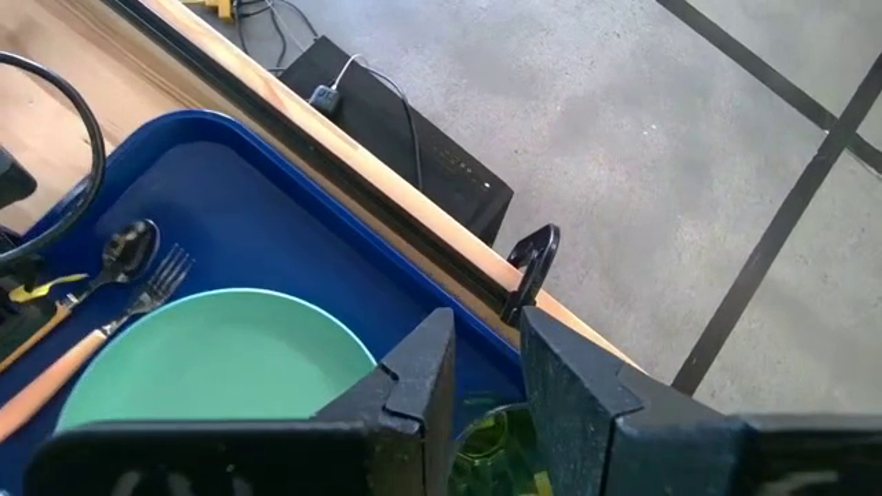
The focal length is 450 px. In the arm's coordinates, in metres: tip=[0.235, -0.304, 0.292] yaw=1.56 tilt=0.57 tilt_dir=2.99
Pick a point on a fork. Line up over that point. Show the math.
Fork: pixel (25, 404)
Going straight down, the gripper lands at: (430, 336)
Offset right in the image ≈ -0.303 m
Offset up in the image ≈ -0.053 m
Image right, in the arm's axes = (cos(yaw), sin(yaw)) = (cos(1.56), sin(1.56)) = (0.011, 1.000)
Image up, in the arm's axes = (-sin(yaw), cos(yaw)) = (-1.000, 0.011)
Move = offset right × image right + offset up × image up = -0.303 × (0.011, 1.000) + (-0.053) × (-1.000, 0.011) = (0.050, -0.304) m
New position = tip + move = (0.235, -0.304) + (0.050, -0.304) = (0.285, -0.608) m
Length of the move = √(0.050² + (-0.304)²) = 0.308 m
Lined up before the move (within 0.02 m)? 0.308 ≥ 0.02, so no
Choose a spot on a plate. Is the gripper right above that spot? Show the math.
Plate: pixel (240, 353)
Going straight down, the gripper lands at: (430, 336)
Offset right in the image ≈ -0.160 m
Offset up in the image ≈ -0.016 m
Image right, in the arm's axes = (cos(yaw), sin(yaw)) = (cos(1.56), sin(1.56)) = (0.011, 1.000)
Image up, in the arm's axes = (-sin(yaw), cos(yaw)) = (-1.000, 0.011)
Move = offset right × image right + offset up × image up = -0.160 × (0.011, 1.000) + (-0.016) × (-1.000, 0.011) = (0.014, -0.160) m
New position = tip + move = (0.235, -0.304) + (0.014, -0.160) = (0.249, -0.464) m
Length of the move = √(0.014² + (-0.160)²) = 0.161 m
Lined up (within 0.02 m)? 0.161 ≥ 0.02, so no
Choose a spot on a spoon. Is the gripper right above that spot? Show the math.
Spoon: pixel (130, 247)
Going straight down, the gripper lands at: (430, 336)
Offset right in the image ≈ -0.248 m
Offset up in the image ≈ 0.068 m
Image right, in the arm's axes = (cos(yaw), sin(yaw)) = (cos(1.56), sin(1.56)) = (0.011, 1.000)
Image up, in the arm's axes = (-sin(yaw), cos(yaw)) = (-1.000, 0.011)
Move = offset right × image right + offset up × image up = -0.248 × (0.011, 1.000) + 0.068 × (-1.000, 0.011) = (-0.071, -0.247) m
New position = tip + move = (0.235, -0.304) + (-0.071, -0.247) = (0.164, -0.551) m
Length of the move = √((-0.071)² + (-0.247)²) = 0.257 m
Lined up (within 0.02 m)? 0.257 ≥ 0.02, so no
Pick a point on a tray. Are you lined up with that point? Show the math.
Tray: pixel (270, 236)
Going straight down, the gripper lands at: (430, 336)
Offset right in the image ≈ -0.144 m
Offset up in the image ≈ 0.086 m
Image right, in the arm's axes = (cos(yaw), sin(yaw)) = (cos(1.56), sin(1.56)) = (0.011, 1.000)
Image up, in the arm's axes = (-sin(yaw), cos(yaw)) = (-1.000, 0.011)
Move = offset right × image right + offset up × image up = -0.144 × (0.011, 1.000) + 0.086 × (-1.000, 0.011) = (-0.088, -0.143) m
New position = tip + move = (0.235, -0.304) + (-0.088, -0.143) = (0.147, -0.447) m
Length of the move = √((-0.088)² + (-0.143)²) = 0.168 m
Lined up (within 0.02 m)? 0.168 ≥ 0.02, so no
